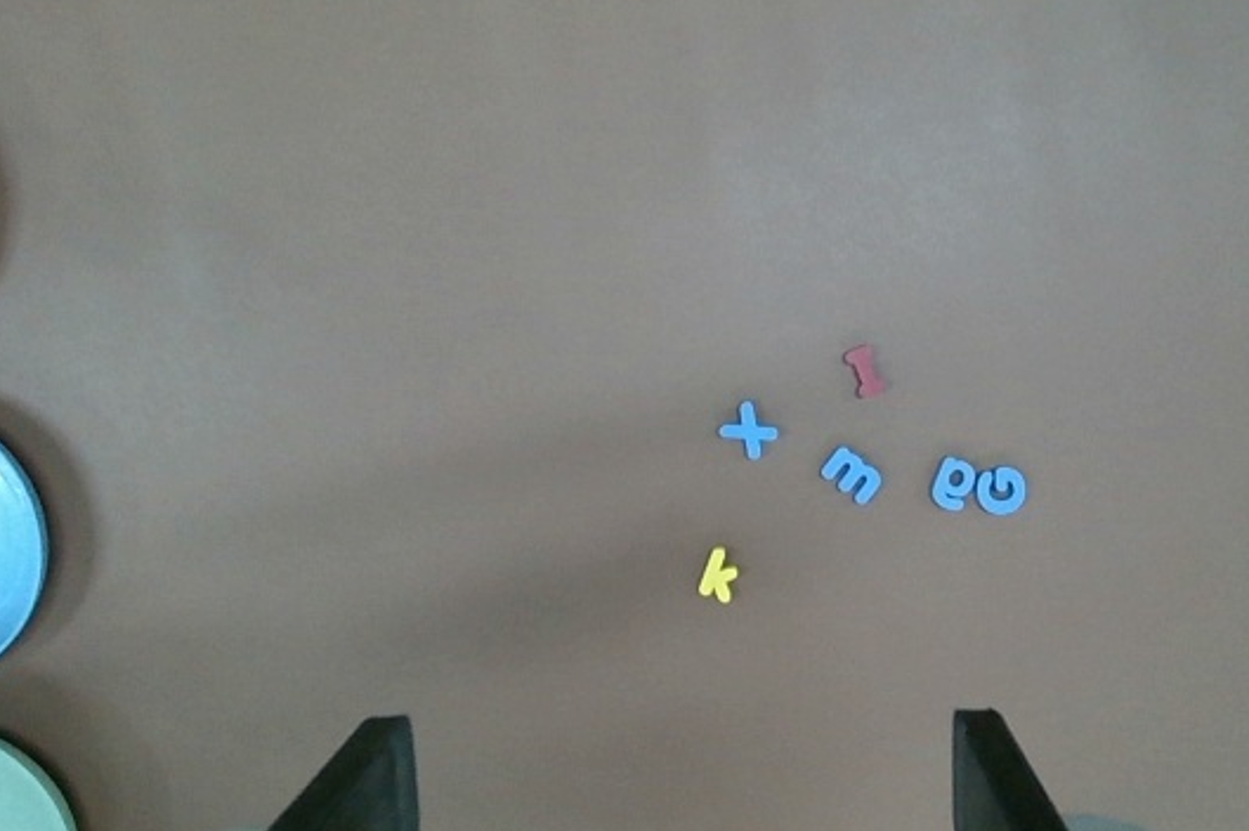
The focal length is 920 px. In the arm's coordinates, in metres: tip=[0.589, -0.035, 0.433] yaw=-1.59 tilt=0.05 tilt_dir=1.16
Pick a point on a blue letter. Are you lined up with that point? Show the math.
Blue letter: at (848, 466)
Going straight down, the gripper lands at: (753, 420)
Offset right in the picture ≈ 0.062 m
Offset up in the picture ≈ -0.031 m
Picture right, in the arm's axes = (cos(yaw), sin(yaw)) = (cos(-1.59), sin(-1.59)) = (-0.019, -1.000)
Picture up, in the arm's axes = (-sin(yaw), cos(yaw)) = (1.000, -0.019)
Move = offset right · picture right + offset up · picture up = 0.062 · (-0.019, -1.000) + (-0.031) · (1.000, -0.019) = (-0.032, -0.061) m
Goal = tip + move = (0.589, -0.035) + (-0.032, -0.061) = (0.557, -0.096) m
Length of the move = √((-0.032)² + (-0.061)²) = 0.069 m
Lined up (within 0.02 m)? 0.069 ≥ 0.02, so no
